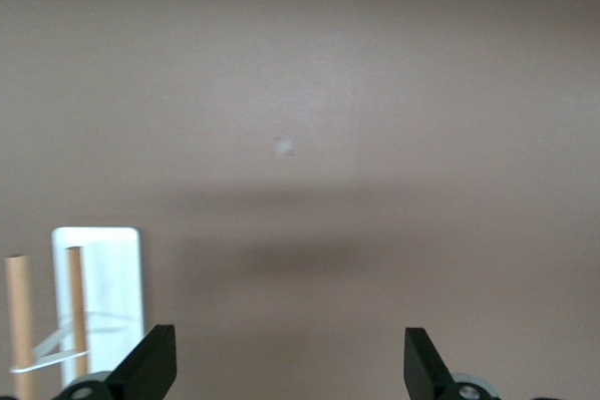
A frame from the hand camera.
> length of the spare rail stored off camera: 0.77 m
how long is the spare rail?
0.77 m
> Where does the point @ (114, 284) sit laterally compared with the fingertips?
The lateral move that lines the hand up with the point @ (114, 284) is 0.260 meters left.
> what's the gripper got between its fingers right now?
Nothing, it's empty.
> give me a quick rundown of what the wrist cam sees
Mostly a plain brownish-beige surface with soft shadows and a small pale mark on it. At the lower left there's a white rounded-corner panel with two light wooden rods and a thin white band in front of it. Two black gripper fingers come in from the bottom edge.
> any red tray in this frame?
No, none visible.
